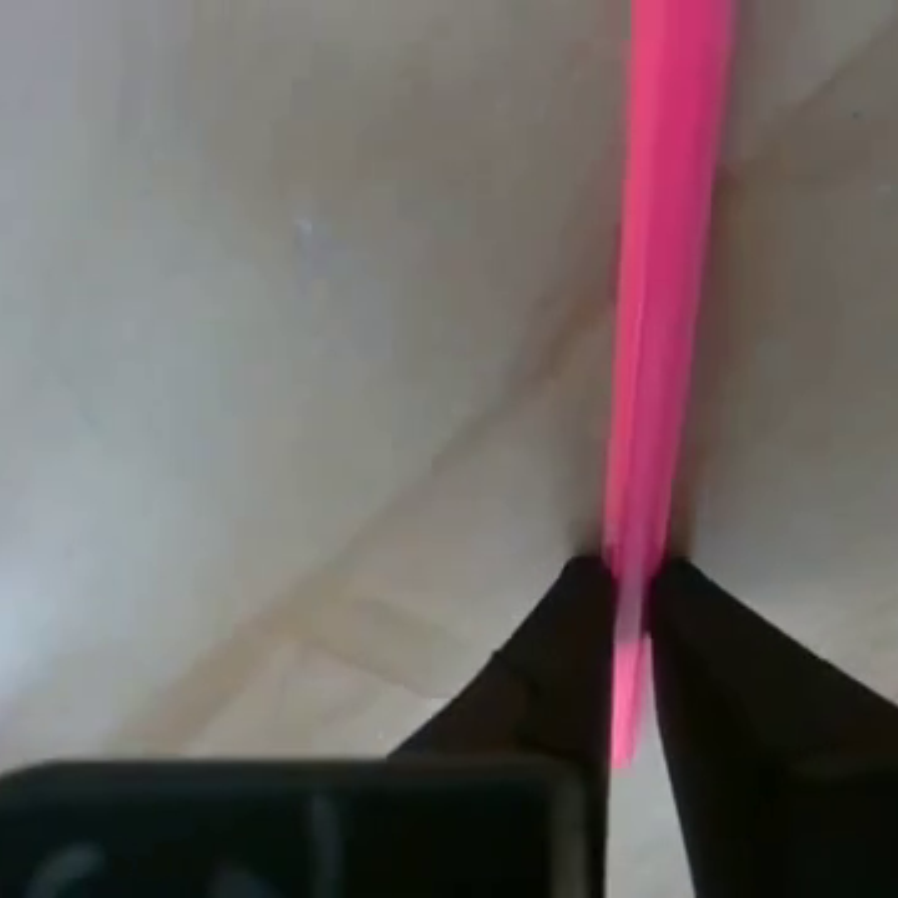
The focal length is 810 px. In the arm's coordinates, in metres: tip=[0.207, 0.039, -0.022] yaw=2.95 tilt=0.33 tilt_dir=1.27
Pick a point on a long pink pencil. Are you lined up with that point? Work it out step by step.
Long pink pencil: pixel (662, 275)
Going straight down, the gripper lands at: (632, 597)
Gap right in the picture: about 0.000 m
Gap up in the picture: about 0.053 m
Picture right, in the arm's axes = (cos(yaw), sin(yaw)) = (cos(2.95), sin(2.95)) = (-0.982, 0.190)
Picture up, in the arm's axes = (-sin(yaw), cos(yaw)) = (-0.190, -0.982)
Move = gap right * picture right + gap up * picture up = 0.000 * (-0.982, 0.190) + 0.053 * (-0.190, -0.982) = (-0.010, -0.052) m
Goal = tip + move = (0.207, 0.039) + (-0.010, -0.052) = (0.197, -0.013) m
Distance to move = sqrt((-0.010)^2 + (-0.052)^2) = 0.053 m
Lined up (within 0.02 m)? 0.053 >= 0.02, so no
